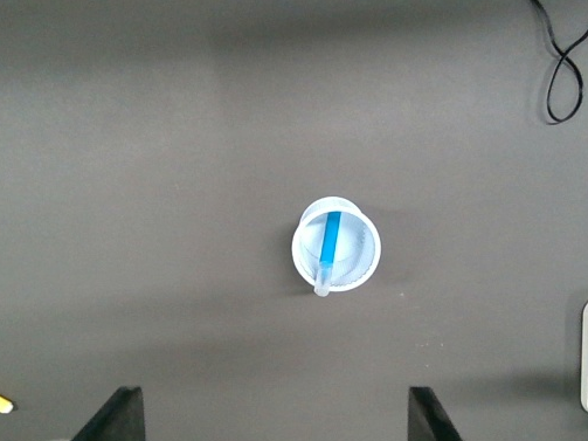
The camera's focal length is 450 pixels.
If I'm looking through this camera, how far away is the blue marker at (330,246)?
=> 49.5 cm
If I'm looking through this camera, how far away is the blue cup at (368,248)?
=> 49.9 cm
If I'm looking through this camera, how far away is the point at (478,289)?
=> 56.4 cm
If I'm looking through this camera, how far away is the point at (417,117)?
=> 53.9 cm
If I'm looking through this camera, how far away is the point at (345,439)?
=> 59.8 cm
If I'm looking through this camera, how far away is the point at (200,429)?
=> 60.4 cm
